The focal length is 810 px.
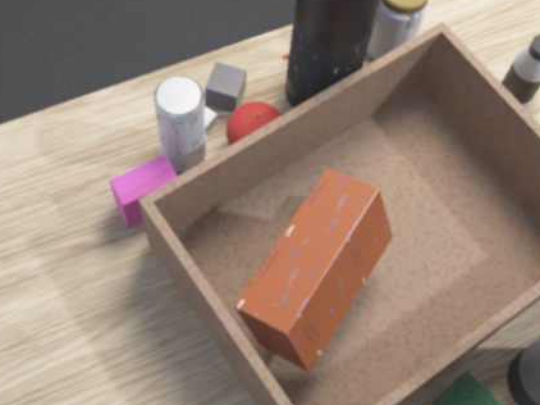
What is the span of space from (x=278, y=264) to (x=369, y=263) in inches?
4.47

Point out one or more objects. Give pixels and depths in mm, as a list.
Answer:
- can (181, 122): 844 mm
- block (225, 87): 960 mm
- box (316, 269): 764 mm

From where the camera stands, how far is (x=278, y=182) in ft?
3.130

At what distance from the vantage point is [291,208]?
3.089 feet

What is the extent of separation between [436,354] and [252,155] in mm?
291

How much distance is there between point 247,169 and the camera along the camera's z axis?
892 millimetres

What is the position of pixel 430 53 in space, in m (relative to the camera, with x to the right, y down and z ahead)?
(0.188, -0.174, 0.946)

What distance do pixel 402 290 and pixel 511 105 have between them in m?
0.234

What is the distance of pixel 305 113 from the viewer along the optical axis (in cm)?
86.2

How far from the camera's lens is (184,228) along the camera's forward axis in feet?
3.020

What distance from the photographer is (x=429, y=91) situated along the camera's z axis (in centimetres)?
100.4

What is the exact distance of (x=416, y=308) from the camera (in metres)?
0.901

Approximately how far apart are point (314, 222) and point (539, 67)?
1.150ft

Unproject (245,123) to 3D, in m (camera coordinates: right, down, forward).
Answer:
(-0.028, -0.089, 0.914)

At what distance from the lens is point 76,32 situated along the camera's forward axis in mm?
2114
